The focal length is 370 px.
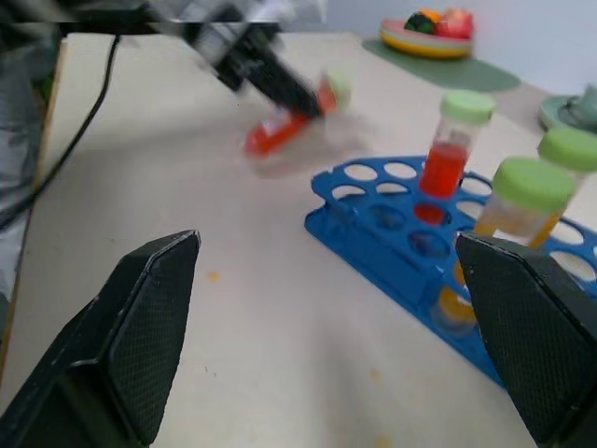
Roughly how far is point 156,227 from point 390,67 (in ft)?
1.936

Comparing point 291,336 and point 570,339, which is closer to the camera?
point 570,339

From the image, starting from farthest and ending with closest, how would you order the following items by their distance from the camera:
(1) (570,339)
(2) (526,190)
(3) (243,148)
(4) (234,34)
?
(3) (243,148), (4) (234,34), (2) (526,190), (1) (570,339)

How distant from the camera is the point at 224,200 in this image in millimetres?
326

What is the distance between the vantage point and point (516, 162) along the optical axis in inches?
7.12

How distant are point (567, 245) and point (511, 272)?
229 millimetres

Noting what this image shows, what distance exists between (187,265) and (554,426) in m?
0.079

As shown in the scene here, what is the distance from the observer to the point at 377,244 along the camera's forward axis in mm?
252

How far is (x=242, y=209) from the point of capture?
0.319 meters

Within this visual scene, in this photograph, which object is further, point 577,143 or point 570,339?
point 577,143

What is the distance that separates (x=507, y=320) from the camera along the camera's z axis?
0.251 feet

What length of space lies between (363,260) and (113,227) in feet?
0.643

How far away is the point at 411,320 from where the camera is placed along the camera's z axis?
24.8 centimetres

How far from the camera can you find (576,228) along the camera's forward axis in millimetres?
272

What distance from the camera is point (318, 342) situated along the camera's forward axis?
0.749 feet

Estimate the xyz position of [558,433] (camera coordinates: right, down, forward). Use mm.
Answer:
(45, 36, 63)

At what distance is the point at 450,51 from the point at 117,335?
0.835 metres

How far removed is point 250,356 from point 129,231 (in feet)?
0.470

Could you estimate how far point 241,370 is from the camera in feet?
0.688

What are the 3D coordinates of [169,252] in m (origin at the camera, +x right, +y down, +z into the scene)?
(-0.027, 0.006, 0.079)

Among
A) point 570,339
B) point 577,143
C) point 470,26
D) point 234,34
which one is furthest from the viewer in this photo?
point 470,26

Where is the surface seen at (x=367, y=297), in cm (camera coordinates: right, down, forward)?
(5.0, 5.2, 26.1)

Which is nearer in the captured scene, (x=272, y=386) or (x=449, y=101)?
(x=272, y=386)
